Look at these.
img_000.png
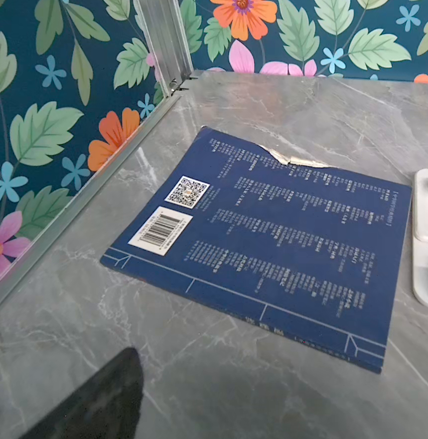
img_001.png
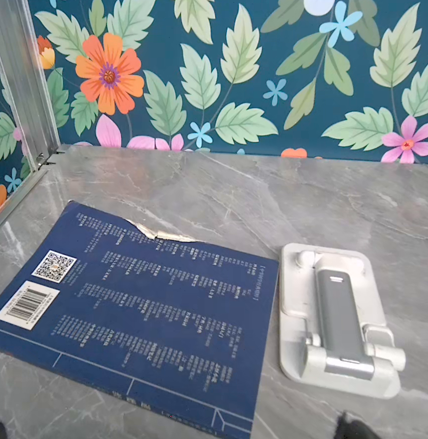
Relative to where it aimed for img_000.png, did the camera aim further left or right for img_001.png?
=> Right
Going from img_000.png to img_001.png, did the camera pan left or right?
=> Right
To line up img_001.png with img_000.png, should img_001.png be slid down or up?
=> Up
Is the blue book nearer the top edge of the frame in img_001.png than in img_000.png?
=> No
